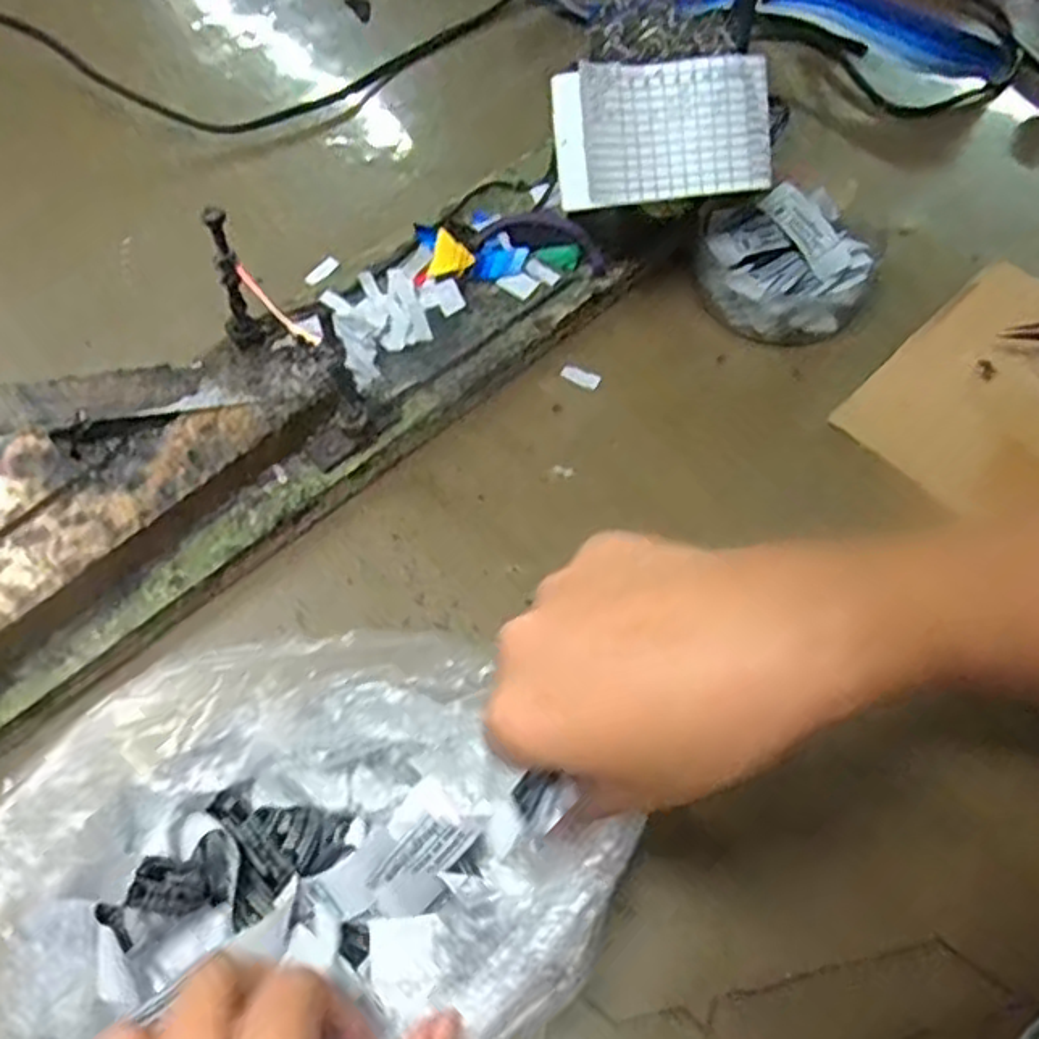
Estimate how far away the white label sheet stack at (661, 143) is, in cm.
43.8
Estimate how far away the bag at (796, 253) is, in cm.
50.1
